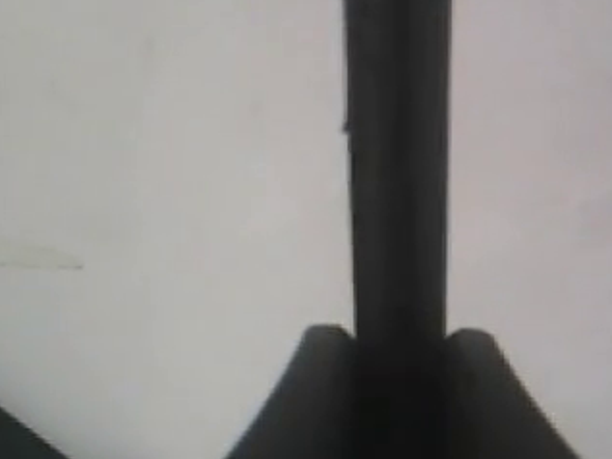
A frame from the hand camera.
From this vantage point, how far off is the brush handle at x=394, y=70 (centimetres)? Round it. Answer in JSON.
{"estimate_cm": 9}
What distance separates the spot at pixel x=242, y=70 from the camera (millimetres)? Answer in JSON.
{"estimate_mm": 170}
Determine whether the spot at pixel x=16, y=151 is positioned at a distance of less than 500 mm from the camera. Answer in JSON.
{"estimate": true}
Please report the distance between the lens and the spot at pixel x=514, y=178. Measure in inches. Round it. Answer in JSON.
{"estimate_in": 7}
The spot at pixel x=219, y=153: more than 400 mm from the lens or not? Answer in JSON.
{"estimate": false}
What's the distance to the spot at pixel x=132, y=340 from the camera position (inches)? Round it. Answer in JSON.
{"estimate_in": 8}
